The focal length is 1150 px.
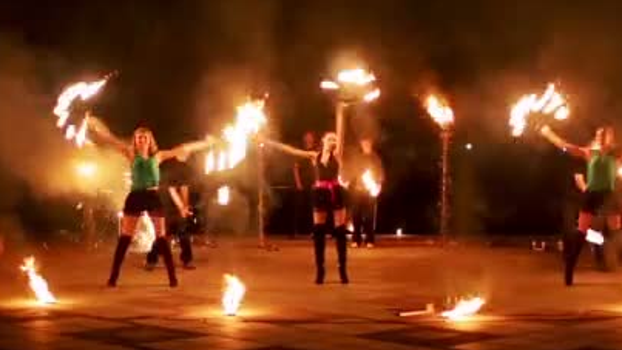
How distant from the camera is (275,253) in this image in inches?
789

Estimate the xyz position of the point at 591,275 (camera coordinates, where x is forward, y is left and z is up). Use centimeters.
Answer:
(1600, -393, -141)

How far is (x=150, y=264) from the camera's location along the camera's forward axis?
1657 centimetres

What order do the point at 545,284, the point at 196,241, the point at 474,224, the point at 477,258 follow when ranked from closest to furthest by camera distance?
the point at 545,284 < the point at 477,258 < the point at 196,241 < the point at 474,224

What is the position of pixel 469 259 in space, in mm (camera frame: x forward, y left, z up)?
(18775, -2600, -1389)

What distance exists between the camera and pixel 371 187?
20806 millimetres

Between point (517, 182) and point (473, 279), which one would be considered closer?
point (473, 279)

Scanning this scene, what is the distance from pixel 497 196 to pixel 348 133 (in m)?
9.02

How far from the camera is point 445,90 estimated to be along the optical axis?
2701 cm

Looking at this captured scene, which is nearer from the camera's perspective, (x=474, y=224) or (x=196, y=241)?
(x=196, y=241)

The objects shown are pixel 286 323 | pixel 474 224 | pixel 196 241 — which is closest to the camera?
pixel 286 323

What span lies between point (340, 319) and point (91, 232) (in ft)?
35.0

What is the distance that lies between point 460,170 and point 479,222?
2.01 meters

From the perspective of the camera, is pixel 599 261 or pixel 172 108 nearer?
pixel 599 261

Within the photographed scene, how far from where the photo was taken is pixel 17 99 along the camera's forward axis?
81.9 feet

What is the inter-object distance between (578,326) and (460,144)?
20078mm

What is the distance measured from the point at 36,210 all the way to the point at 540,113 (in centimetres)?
1382

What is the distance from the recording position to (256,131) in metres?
18.4

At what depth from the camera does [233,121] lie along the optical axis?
21.4 meters

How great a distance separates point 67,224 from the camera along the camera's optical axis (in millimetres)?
26002

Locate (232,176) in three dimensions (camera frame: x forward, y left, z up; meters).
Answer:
(26.08, 1.77, -0.03)

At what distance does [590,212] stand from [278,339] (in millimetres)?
6226

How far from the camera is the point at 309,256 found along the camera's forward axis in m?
19.4
